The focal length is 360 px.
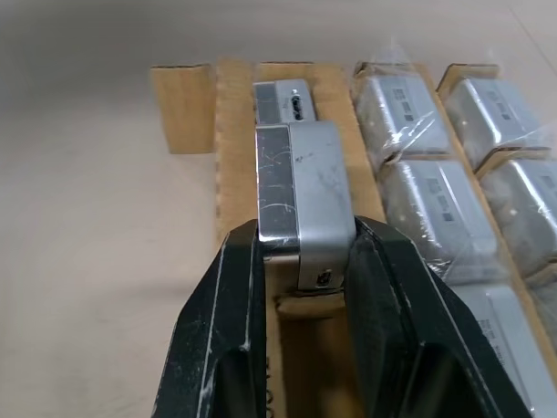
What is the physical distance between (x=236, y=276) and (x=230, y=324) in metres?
0.012

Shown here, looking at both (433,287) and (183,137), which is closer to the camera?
(433,287)

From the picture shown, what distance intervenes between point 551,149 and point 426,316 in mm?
125

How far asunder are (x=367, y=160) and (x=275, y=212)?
68 mm

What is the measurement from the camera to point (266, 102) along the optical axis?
5.71 inches

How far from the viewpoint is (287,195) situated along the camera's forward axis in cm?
8.7

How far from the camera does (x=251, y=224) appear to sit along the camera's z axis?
0.306 feet

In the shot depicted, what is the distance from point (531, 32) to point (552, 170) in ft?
0.644

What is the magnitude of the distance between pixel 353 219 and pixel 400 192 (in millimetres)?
53

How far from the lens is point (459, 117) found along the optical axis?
16.3 cm

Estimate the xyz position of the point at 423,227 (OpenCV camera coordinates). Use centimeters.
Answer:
(4.9, 0.6, 12.2)

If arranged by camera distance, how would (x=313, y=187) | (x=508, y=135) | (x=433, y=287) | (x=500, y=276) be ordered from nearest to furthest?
1. (x=433, y=287)
2. (x=313, y=187)
3. (x=500, y=276)
4. (x=508, y=135)

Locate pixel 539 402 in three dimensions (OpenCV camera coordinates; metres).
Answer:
(0.071, 0.053, 0.099)

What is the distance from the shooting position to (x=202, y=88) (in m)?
0.155

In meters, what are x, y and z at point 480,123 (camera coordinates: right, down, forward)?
(0.088, -0.037, 0.156)

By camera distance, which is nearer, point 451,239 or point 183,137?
point 451,239

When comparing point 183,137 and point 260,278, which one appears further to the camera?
point 183,137

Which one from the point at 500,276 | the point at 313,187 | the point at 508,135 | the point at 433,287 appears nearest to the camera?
the point at 433,287

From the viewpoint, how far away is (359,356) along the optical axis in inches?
3.07

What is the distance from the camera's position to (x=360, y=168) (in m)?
0.138

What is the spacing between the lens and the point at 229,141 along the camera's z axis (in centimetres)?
14.3

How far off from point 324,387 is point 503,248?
0.270ft

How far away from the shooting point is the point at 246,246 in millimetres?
80
